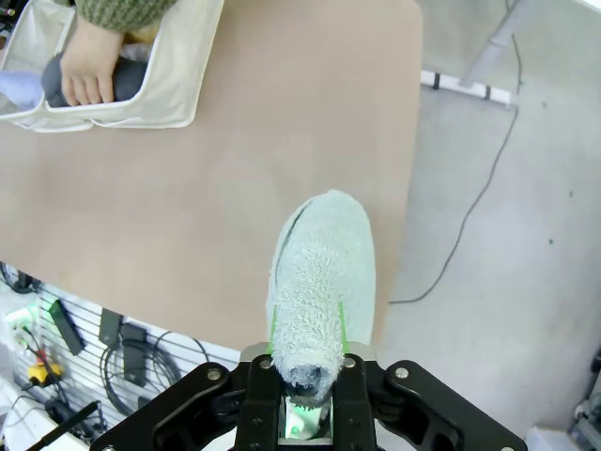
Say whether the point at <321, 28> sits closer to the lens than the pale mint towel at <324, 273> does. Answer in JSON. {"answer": false}
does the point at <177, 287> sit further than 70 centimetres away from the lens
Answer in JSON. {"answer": false}
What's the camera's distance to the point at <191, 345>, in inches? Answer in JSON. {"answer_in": 26.8}
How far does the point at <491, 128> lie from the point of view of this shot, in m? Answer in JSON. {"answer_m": 1.233}
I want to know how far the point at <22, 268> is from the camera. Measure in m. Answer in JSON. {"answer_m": 0.594}
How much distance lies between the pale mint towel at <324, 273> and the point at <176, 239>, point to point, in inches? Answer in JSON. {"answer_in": 16.8}
